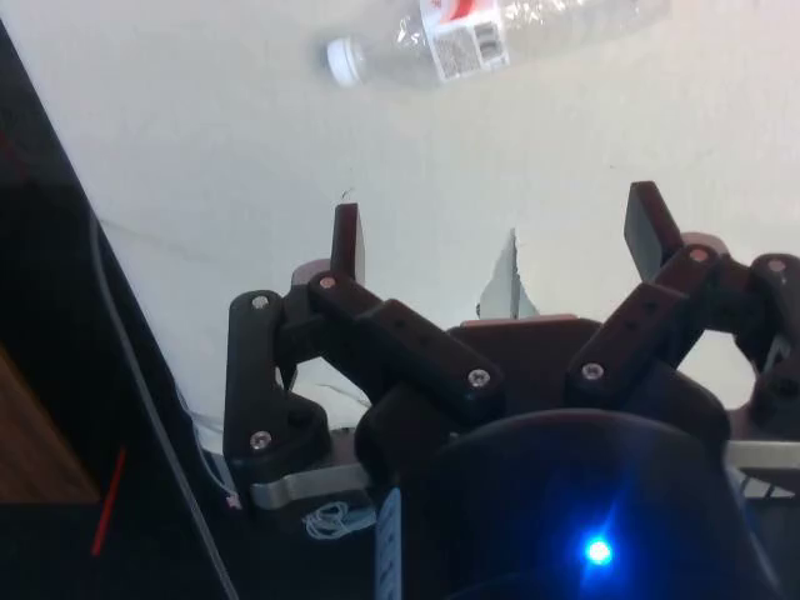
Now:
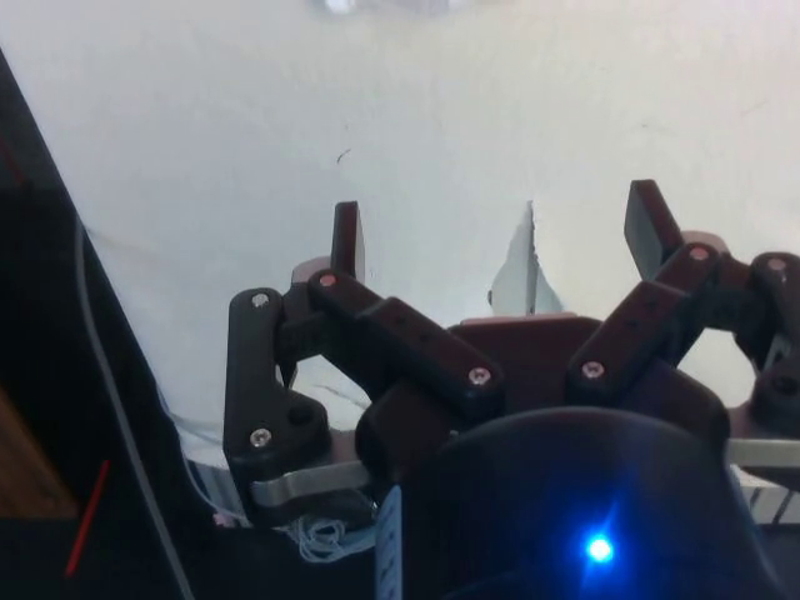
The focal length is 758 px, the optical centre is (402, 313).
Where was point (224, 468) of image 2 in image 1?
hidden
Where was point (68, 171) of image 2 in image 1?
[100, 207]
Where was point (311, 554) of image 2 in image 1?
[317, 531]
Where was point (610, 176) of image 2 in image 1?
[583, 208]
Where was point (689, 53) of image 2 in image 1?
[650, 107]
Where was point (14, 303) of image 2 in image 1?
[28, 298]
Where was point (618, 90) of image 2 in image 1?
[588, 138]
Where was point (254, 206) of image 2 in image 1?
[267, 235]
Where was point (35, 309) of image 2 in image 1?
[49, 304]
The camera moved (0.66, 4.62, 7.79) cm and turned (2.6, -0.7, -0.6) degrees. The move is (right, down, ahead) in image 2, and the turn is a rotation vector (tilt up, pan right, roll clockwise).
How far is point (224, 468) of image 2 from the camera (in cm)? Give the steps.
In image 1: hidden, so can't triangulate
Depth by eye ≈ 89.2 cm
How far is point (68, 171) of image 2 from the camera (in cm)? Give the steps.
In image 1: (100, 207)
Lens distortion: small
Without the rotation = (100, 207) rotated by (-2.6, 0.7, 0.6) degrees = (113, 239)
Parallax in y = 239 − 171 = 68 px
Pixels from centre = 239 − 313 = -74 px
Depth = (focal length × move down − pixels from centre × move ahead) ÷ parallax = (758 × 4.62 − (-74) × 7.79) ÷ 68 = (3501.96 − (-576.46)) ÷ 68 = 4078.42 ÷ 68 = 60.0 cm
